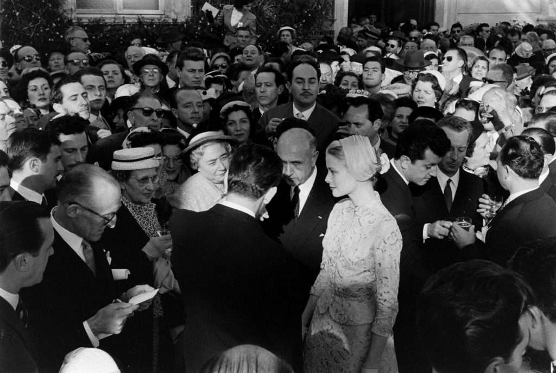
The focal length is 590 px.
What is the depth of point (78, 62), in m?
6.84
